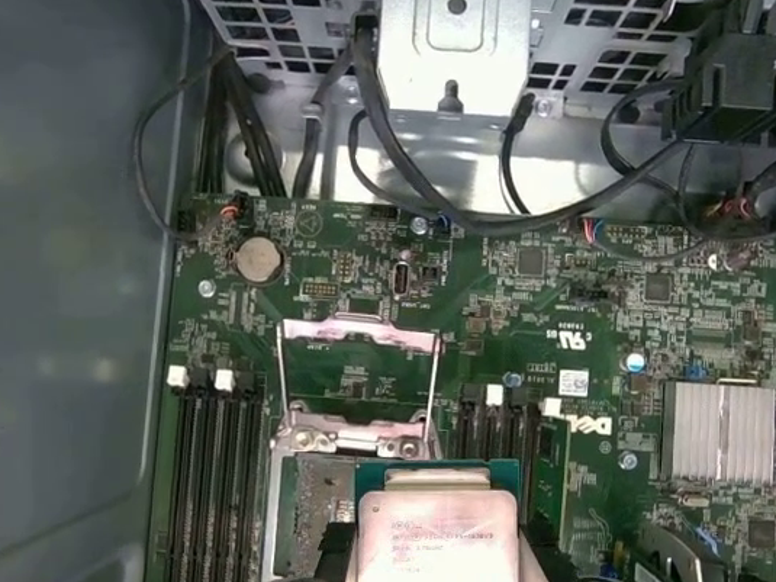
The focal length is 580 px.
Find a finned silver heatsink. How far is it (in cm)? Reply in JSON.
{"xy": [718, 430], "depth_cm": 24.5}
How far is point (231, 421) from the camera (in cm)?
25.4
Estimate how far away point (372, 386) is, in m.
0.258
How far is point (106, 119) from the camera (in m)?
0.202
